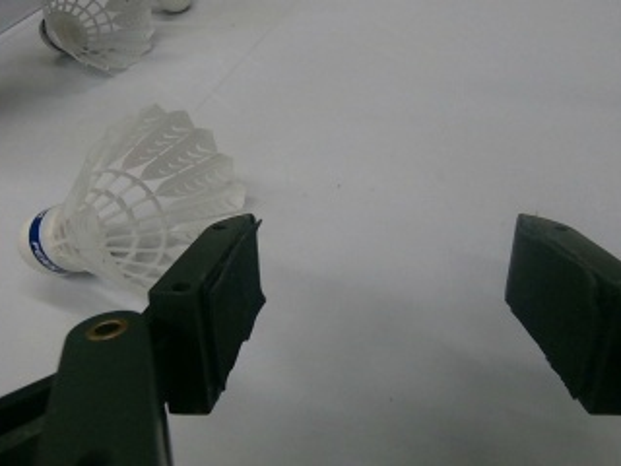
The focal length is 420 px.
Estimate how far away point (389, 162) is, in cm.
17.5
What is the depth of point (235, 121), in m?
0.211
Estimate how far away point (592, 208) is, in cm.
14.5
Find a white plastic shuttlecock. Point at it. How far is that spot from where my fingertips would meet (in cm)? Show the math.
Where the fingertips would meet: pixel (383, 265), depth ≈ 11.2 cm
White plastic shuttlecock: pixel (156, 189), depth ≈ 15.1 cm
Forward = object depth − fingertip depth = 15.1 − 11.2 = 3.9 cm
Right of the fingertips ≈ -7.9 cm
Down from the fingertips ≈ -2.4 cm
Distance = √(forward² + right² + down²) = √(3.9² + (-7.9)² + (-2.4)²) = 9.1 cm
